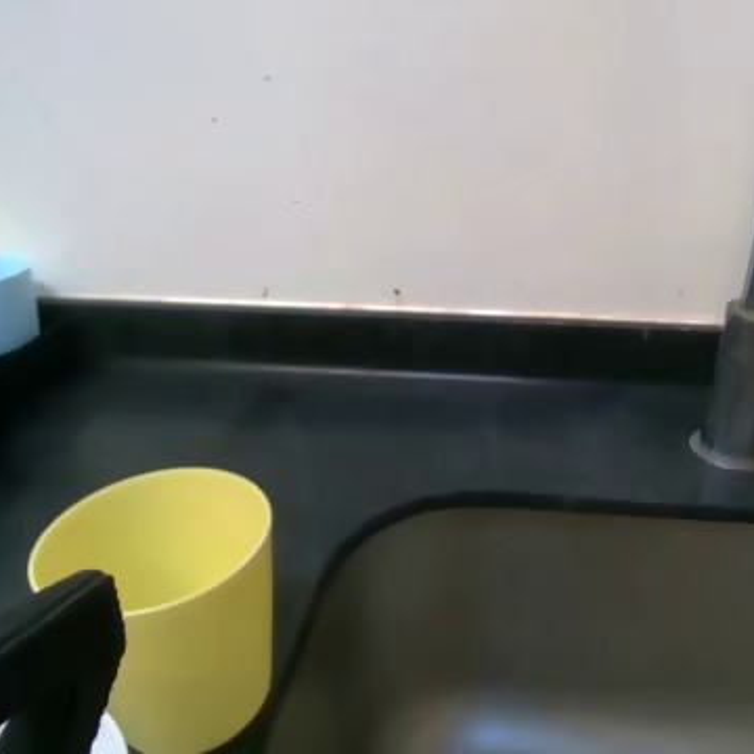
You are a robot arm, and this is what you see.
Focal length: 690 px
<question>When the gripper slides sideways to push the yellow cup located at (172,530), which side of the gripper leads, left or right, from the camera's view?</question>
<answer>Left</answer>
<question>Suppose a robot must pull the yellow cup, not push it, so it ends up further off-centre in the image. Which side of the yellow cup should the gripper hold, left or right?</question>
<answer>Left</answer>
